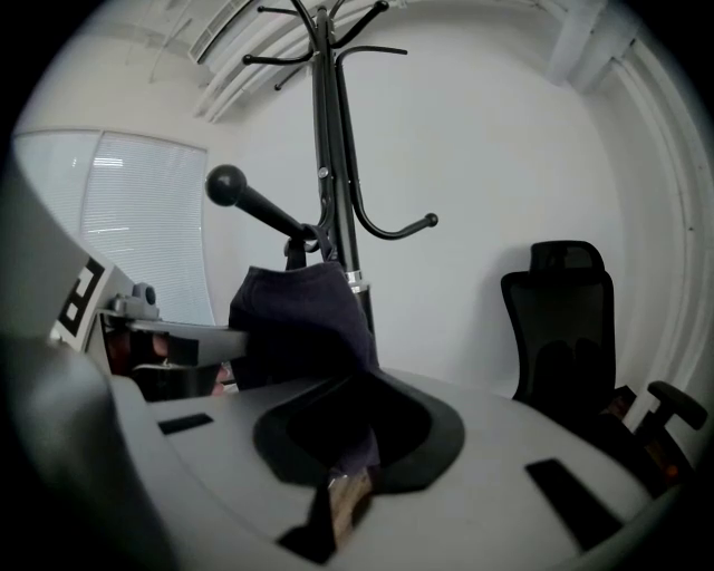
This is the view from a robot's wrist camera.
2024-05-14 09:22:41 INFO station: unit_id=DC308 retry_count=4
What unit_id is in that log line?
DC308

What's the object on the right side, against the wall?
It's a black office chair with a headrest.

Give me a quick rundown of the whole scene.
Wide-angle view of a white-walled room, with pale grey gripper or robot parts filling the foreground. A black coat rack stands in the middle with a dark fabric item hanging from it. There's a black office chair on the right and a window with blinds on the left.

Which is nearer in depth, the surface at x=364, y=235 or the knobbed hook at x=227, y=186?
knobbed hook at x=227, y=186

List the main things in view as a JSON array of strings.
["coat rack", "dark fabric item", "office chair", "window with blinds", "white wall", "pipes", "black and white marker", "grey gripper parts"]

